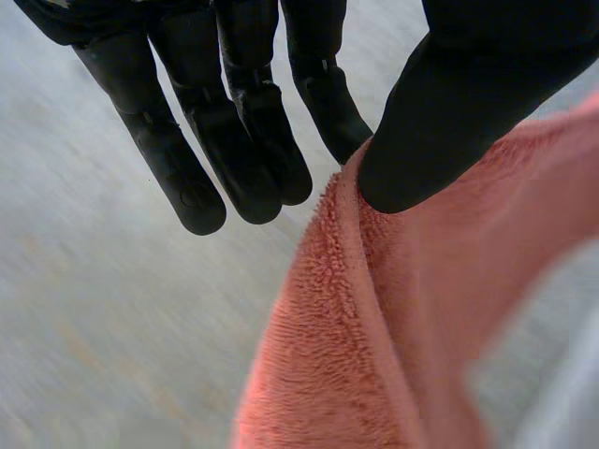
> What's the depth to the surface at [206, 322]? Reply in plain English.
The surface at [206, 322] lies at roughly 59.5 centimetres from the camera.
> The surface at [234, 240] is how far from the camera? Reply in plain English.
Relative to the camera, the surface at [234, 240] sits at a depth of 64.9 centimetres.
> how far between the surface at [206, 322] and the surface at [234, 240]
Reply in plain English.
distance from the surface at [206, 322] to the surface at [234, 240] is roughly 14.6 centimetres
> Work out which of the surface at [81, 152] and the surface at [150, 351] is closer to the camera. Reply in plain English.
Between the surface at [81, 152] and the surface at [150, 351], the one closer to the camera is the surface at [150, 351].
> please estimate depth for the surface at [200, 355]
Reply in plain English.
The range from the camera to the surface at [200, 355] is 57.6 centimetres.
